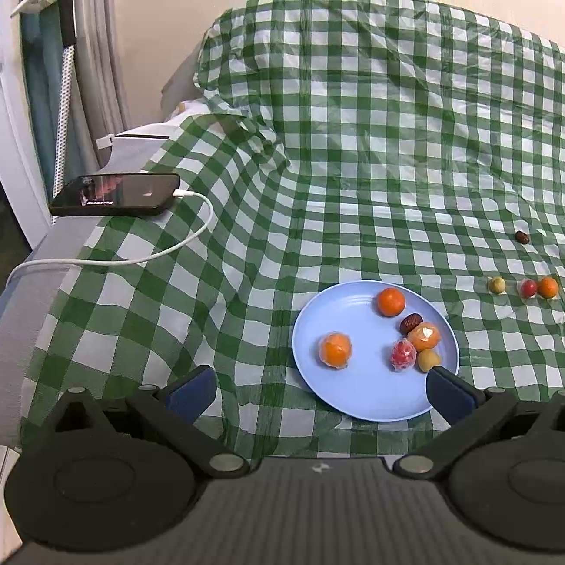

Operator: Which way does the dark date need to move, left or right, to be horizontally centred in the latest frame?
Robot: left
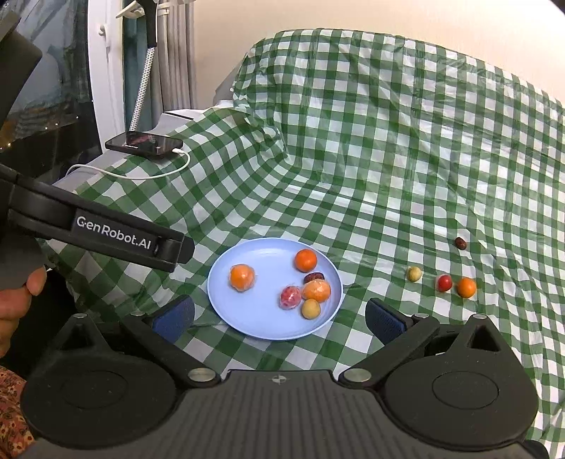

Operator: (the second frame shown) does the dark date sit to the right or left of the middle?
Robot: right
